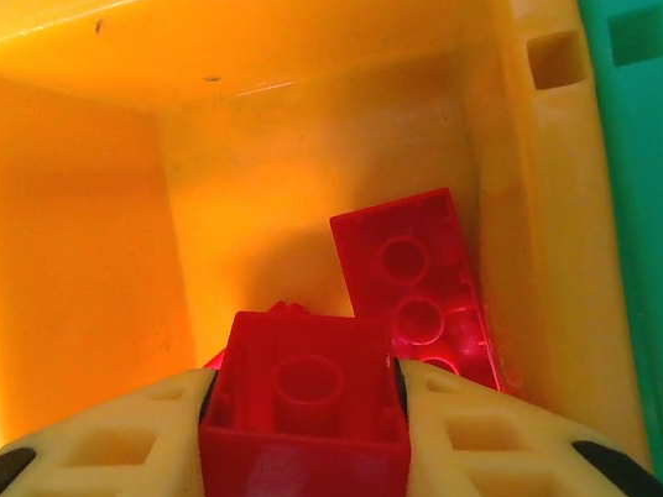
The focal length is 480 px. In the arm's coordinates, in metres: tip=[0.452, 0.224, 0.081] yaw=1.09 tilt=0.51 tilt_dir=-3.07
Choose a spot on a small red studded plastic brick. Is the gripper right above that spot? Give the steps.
Small red studded plastic brick: at (309, 411)
Going straight down, the gripper lands at: (300, 390)
Gap right in the image ~ 0.006 m
Gap up in the image ~ 0.003 m
Image right, in the arm's axes = (cos(yaw), sin(yaw)) = (cos(1.09), sin(1.09)) = (0.462, 0.887)
Image up, in the arm's axes = (-sin(yaw), cos(yaw)) = (-0.887, 0.462)
Move = gap right * image right + gap up * image up = 0.006 * (0.462, 0.887) + 0.003 * (-0.887, 0.462) = (0.000, 0.007) m
Goal = tip + move = (0.452, 0.224) + (0.000, 0.007) = (0.452, 0.231) m
Distance to move = sqrt(0.000**2 + 0.007**2) = 0.007 m
Lined up (within 0.02 m)? 0.007 < 0.02, so yes
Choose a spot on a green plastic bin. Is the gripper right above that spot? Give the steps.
Green plastic bin: at (637, 95)
Going straight down, the gripper lands at: (300, 390)
Gap right in the image ~ 0.052 m
Gap up in the image ~ 0.050 m
Image right, in the arm's axes = (cos(yaw), sin(yaw)) = (cos(1.09), sin(1.09)) = (0.462, 0.887)
Image up, in the arm's axes = (-sin(yaw), cos(yaw)) = (-0.887, 0.462)
Move = gap right * image right + gap up * image up = 0.052 * (0.462, 0.887) + 0.050 * (-0.887, 0.462) = (-0.020, 0.069) m
Goal = tip + move = (0.452, 0.224) + (-0.020, 0.069) = (0.432, 0.293) m
Distance to move = sqrt((-0.020)**2 + 0.069**2) = 0.072 m
Lined up (within 0.02 m)? 0.072 >= 0.02, so no
